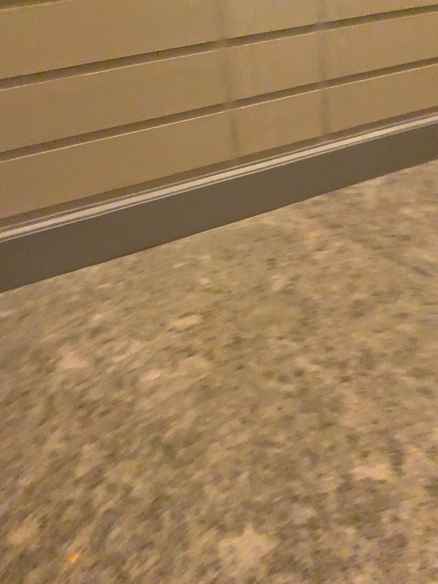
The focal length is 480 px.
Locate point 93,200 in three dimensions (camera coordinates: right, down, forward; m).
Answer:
(-0.65, -0.44, 2.54)

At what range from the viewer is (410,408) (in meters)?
1.38

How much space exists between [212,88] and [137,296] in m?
1.19

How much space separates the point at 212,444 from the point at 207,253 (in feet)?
4.21

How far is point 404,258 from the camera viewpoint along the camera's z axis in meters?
2.16

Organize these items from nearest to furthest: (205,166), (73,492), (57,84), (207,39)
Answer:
1. (73,492)
2. (57,84)
3. (207,39)
4. (205,166)

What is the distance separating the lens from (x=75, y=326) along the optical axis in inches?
80.3

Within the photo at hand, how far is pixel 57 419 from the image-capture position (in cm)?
155

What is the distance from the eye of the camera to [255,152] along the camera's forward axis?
2.81 metres

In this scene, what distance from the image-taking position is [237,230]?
2.71 metres

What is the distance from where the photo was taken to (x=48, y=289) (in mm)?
2363

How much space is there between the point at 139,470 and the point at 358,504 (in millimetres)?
575

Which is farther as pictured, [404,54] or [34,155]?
[404,54]

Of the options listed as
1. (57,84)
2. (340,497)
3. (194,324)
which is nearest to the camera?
(340,497)

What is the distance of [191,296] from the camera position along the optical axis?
212 centimetres

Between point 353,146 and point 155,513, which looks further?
point 353,146

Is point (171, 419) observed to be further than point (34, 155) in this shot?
No

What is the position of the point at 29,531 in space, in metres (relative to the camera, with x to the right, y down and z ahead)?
(-0.47, 0.61, 1.20)

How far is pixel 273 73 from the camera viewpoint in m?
2.66

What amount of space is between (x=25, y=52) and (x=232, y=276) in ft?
4.44

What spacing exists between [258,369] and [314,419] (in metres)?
0.29

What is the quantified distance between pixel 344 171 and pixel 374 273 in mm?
1181

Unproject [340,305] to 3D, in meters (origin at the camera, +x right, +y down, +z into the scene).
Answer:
(0.48, 0.08, 1.89)
